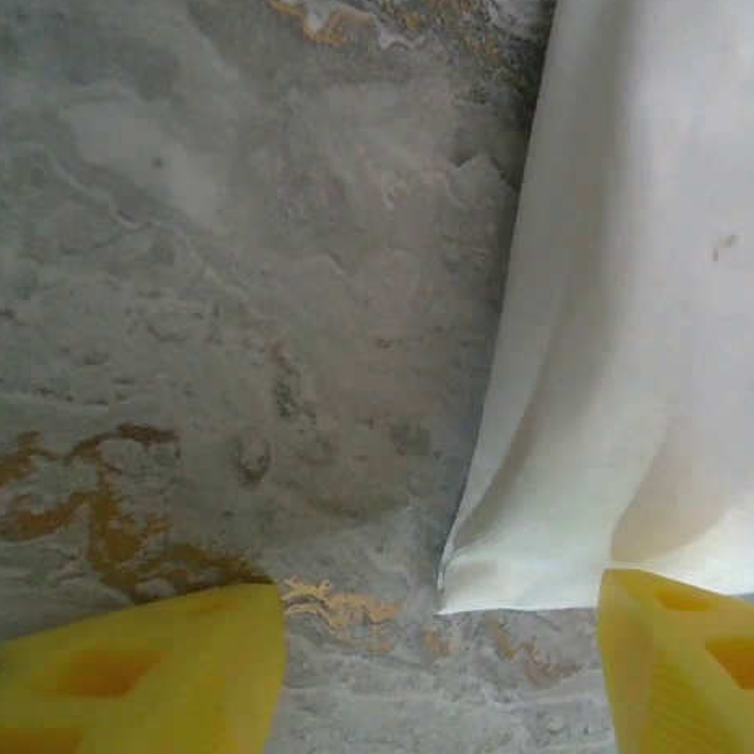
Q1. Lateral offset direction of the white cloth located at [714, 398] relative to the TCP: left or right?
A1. The answer is right.

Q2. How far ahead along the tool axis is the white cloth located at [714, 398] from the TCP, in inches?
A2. Something like 1.3 in.

